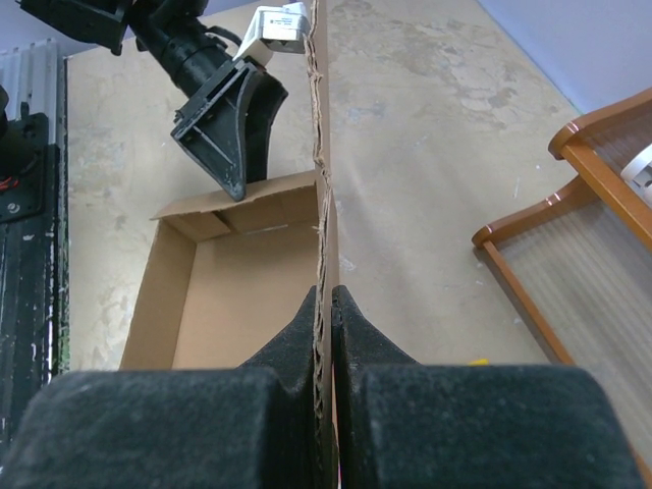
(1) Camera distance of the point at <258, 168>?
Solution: 44.9cm
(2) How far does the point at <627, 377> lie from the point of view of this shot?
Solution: 38.2cm
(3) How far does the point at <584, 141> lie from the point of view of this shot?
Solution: 32.0cm
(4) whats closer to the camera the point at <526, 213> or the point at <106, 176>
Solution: The point at <526, 213>
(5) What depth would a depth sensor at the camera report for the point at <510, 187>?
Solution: 49.4cm
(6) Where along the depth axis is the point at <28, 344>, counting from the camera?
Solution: 45.0cm
